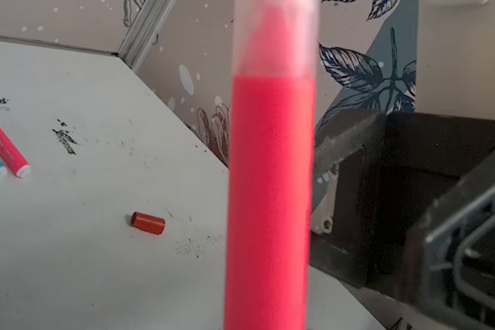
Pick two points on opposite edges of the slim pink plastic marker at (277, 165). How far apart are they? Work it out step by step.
True size ≈ 1.4 cm
Endpoints: (230, 164), (311, 167)
Size in the image = √((311 - 230)² + (167 - 164)²) = 81 px
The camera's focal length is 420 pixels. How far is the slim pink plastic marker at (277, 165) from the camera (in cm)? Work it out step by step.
Depth = focal length · true size / size in the image = 420 · 1.4 / 81 = 7.3 cm
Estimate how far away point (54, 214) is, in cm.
44.0
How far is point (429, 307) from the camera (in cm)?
9.0
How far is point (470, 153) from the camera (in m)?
0.15
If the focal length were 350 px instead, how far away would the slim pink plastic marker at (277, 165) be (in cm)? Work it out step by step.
Depth = focal length · true size / size in the image = 350 · 1.4 / 81 = 6.0 cm
